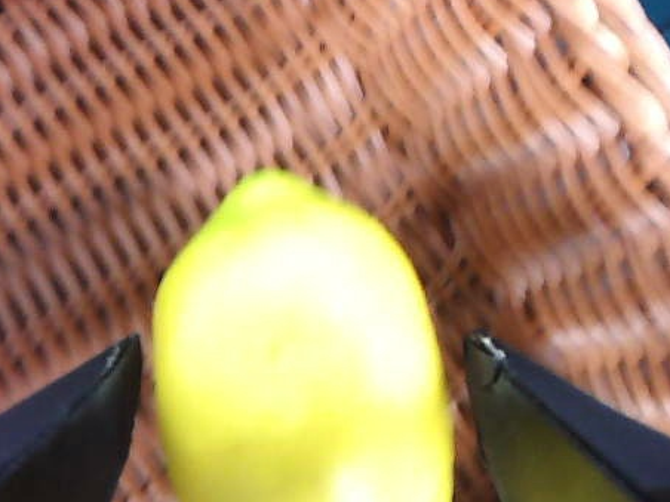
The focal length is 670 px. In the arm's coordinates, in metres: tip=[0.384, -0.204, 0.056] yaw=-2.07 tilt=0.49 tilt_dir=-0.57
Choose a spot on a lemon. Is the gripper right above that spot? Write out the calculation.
Lemon: pixel (306, 427)
Going straight down, the gripper lands at: (300, 345)
Error right in the image ≈ -0.001 m
Error up in the image ≈ -0.009 m
Image right, in the arm's axes = (cos(yaw), sin(yaw)) = (cos(-2.07), sin(-2.07)) = (-0.479, -0.878)
Image up, in the arm's axes = (-sin(yaw), cos(yaw)) = (0.878, -0.479)
Move = error right · image right + error up · image up = -0.001 · (-0.479, -0.878) + (-0.009) · (0.878, -0.479) = (-0.007, 0.005) m
Goal = tip + move = (0.384, -0.204) + (-0.007, 0.005) = (0.377, -0.199) m
Distance to move = √((-0.007)² + 0.005²) = 0.009 m
Lined up (within 0.02 m)? 0.009 < 0.02, so yes
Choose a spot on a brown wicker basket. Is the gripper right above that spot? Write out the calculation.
Brown wicker basket: pixel (68, 48)
Going straight down, the gripper lands at: (300, 345)
Error right in the image ≈ -0.059 m
Error up in the image ≈ 0.075 m
Image right, in the arm's axes = (cos(yaw), sin(yaw)) = (cos(-2.07), sin(-2.07)) = (-0.479, -0.878)
Image up, in the arm's axes = (-sin(yaw), cos(yaw)) = (0.878, -0.479)
Move = error right · image right + error up · image up = -0.059 · (-0.479, -0.878) + 0.075 · (0.878, -0.479) = (0.094, 0.016) m
Goal = tip + move = (0.384, -0.204) + (0.094, 0.016) = (0.478, -0.188) m
Distance to move = √(0.094² + 0.016²) = 0.095 m
Lined up (within 0.02 m)? 0.095 ≥ 0.02, so no
